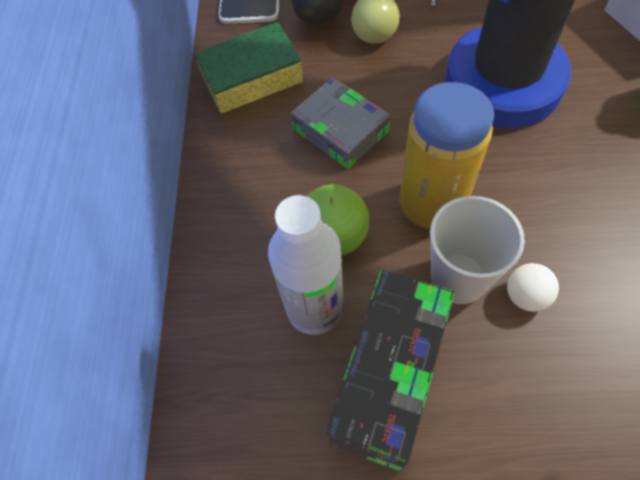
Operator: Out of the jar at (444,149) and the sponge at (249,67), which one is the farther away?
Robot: sponge
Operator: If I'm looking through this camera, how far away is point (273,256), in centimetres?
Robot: 40.2
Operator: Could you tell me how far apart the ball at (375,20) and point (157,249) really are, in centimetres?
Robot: 35.7
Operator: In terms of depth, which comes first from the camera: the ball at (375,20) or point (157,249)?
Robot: point (157,249)
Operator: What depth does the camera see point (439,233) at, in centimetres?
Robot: 48.2
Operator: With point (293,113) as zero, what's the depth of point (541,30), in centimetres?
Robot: -7.7
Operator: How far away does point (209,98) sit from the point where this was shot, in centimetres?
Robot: 64.9
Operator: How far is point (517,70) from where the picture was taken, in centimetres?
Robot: 56.0
